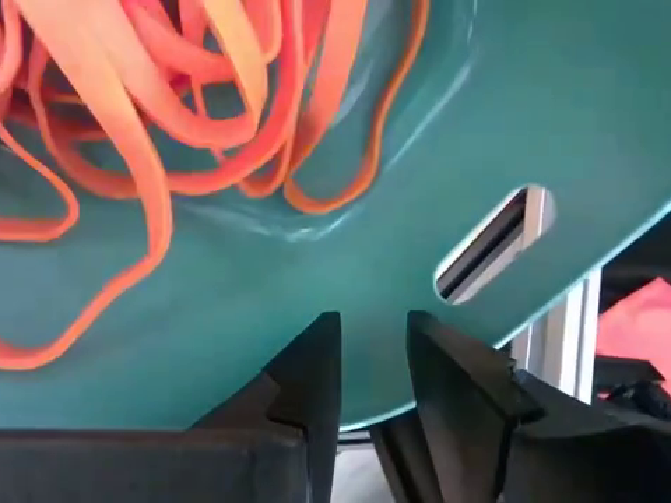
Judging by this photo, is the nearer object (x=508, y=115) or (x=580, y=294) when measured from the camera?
(x=508, y=115)

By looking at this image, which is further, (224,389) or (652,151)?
(224,389)

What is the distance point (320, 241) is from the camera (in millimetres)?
136

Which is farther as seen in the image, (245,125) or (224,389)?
(224,389)

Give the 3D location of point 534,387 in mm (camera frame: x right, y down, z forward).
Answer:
(29, 20, 67)

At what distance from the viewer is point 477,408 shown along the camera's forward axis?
67 millimetres

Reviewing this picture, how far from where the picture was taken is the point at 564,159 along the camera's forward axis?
0.316 feet

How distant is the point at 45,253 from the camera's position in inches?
4.30

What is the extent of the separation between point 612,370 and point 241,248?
30.8 centimetres

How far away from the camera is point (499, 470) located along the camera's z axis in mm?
60

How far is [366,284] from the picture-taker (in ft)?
0.417

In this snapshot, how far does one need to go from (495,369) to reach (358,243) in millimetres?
66

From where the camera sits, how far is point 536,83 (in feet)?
0.322

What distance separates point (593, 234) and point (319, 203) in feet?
0.234

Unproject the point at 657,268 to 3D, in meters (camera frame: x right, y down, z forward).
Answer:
(1.117, 0.061, 1.571)

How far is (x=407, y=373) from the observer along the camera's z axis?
112 mm

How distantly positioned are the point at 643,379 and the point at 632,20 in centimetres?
33.8

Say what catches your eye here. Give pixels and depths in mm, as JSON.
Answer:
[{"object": "teal basket", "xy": [578, 126], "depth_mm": 93}]
